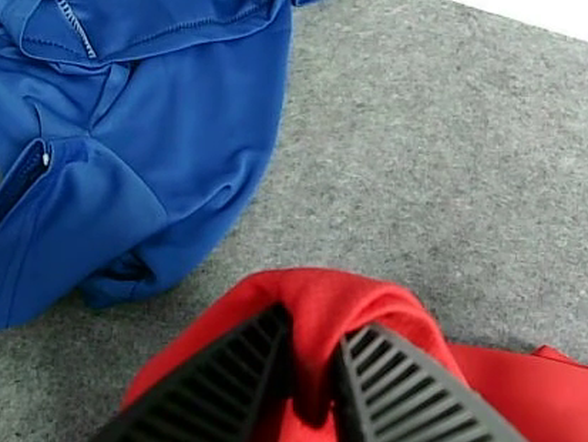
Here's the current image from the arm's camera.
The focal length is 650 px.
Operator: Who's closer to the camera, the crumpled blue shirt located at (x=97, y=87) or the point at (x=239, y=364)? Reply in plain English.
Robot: Checking the crumpled blue shirt located at (x=97, y=87) against the point at (x=239, y=364), the one with less depth is the point at (x=239, y=364).
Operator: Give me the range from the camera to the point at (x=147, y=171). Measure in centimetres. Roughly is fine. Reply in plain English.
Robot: The distance from the camera to the point at (x=147, y=171) is 35 centimeters.
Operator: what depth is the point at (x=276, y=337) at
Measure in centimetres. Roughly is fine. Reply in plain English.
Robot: From the lens, the point at (x=276, y=337) is about 12 centimeters away.
